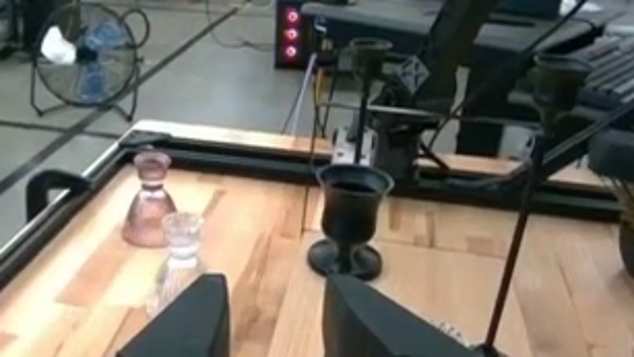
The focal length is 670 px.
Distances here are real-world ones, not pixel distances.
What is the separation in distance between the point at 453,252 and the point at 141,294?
29.5 cm

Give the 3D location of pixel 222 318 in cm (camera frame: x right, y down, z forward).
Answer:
(-1.3, 1.9, 8.7)

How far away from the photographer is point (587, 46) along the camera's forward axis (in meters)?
0.963

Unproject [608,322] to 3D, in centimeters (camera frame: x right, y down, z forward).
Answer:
(22.5, 11.4, 56.0)

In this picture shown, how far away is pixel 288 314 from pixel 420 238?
7.32 inches

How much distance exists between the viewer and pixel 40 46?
10.809 ft

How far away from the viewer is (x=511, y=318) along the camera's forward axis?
1.837ft

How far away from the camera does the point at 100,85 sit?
3.267 metres

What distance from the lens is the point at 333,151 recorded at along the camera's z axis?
0.799 metres

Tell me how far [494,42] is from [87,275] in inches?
25.67

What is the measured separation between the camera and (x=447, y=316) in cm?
57.0

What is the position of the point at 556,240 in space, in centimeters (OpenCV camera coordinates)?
(22.1, 5.8, 66.4)

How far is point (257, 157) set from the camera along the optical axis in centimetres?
77.3

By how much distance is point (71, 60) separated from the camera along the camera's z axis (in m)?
3.325

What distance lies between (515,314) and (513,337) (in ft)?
0.105

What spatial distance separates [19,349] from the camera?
0.492 metres

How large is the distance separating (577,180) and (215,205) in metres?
0.385
